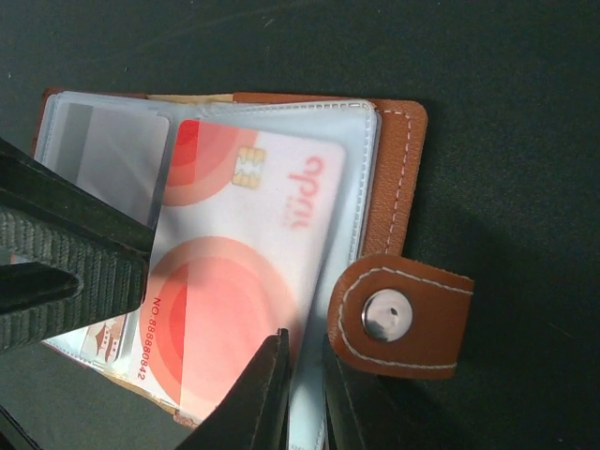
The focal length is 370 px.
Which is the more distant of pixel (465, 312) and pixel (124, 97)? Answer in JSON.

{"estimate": "pixel (124, 97)"}

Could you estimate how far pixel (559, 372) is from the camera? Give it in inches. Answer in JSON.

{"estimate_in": 3.1}

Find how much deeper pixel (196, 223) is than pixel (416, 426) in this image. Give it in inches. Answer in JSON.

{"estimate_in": 2.2}

